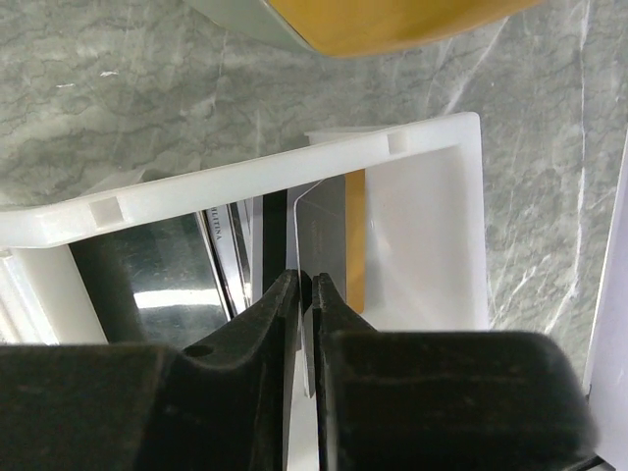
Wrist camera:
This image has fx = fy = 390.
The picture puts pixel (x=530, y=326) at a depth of 29.4cm.
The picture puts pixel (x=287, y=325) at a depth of 9.2cm.
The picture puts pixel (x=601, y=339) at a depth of 36.3cm.
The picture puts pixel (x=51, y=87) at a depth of 15.3cm.
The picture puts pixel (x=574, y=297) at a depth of 30.5cm.
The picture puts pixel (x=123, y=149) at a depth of 16.7cm.
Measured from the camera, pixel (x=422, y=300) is 19.4cm away.
